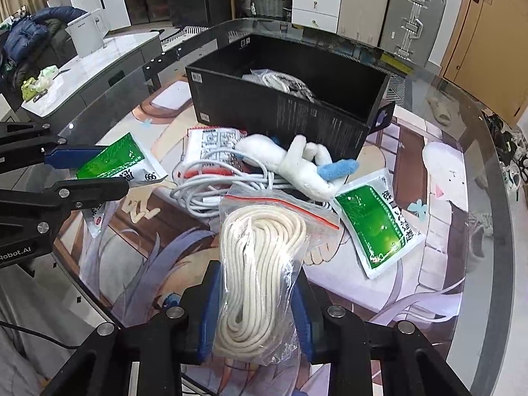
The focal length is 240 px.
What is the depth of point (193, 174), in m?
0.19
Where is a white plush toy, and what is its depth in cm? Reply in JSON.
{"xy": [293, 166], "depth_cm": 16.7}
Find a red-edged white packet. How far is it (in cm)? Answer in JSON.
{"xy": [211, 139], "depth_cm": 20.3}
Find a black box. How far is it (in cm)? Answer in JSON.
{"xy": [281, 105], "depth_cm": 17.0}
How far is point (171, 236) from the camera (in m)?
0.18
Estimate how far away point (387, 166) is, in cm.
21.7
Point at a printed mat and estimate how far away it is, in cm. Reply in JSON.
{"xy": [431, 182], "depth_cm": 20.7}
